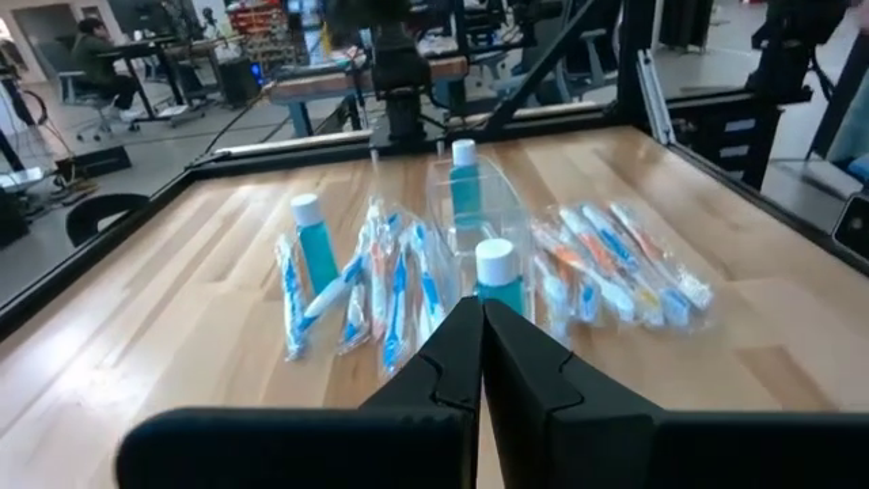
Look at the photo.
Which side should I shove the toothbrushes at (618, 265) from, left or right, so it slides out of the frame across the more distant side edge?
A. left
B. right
B
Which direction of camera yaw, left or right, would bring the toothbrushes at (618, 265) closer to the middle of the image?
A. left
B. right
B
